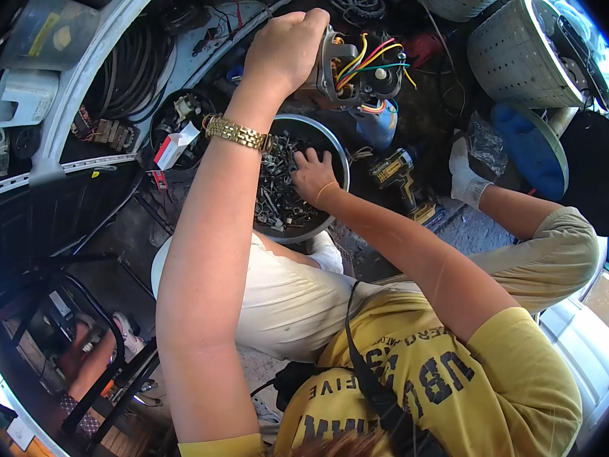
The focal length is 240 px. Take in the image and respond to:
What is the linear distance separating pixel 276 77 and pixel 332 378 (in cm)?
28.0

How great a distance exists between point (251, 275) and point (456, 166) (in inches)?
20.98

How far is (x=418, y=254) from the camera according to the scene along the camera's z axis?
282 mm

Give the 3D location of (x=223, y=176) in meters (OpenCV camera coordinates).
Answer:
(-0.057, -0.037, 0.157)

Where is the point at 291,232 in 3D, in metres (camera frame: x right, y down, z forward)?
(-0.033, 0.010, 0.587)

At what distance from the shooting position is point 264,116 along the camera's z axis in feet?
0.53

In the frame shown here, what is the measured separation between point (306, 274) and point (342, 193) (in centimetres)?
16.7

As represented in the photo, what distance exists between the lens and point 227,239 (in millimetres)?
169

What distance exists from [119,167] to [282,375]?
727 mm

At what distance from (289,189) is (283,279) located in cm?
29.0

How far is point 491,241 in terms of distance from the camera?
60.5 cm

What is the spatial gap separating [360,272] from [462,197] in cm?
36.7

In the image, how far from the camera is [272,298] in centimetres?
26.7

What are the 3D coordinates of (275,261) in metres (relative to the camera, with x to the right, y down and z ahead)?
(-0.035, 0.040, 0.284)

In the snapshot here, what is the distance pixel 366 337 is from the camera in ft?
0.96

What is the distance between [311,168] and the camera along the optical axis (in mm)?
456

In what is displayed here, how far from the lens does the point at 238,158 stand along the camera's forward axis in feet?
0.52

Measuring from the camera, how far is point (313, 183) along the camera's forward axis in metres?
0.45
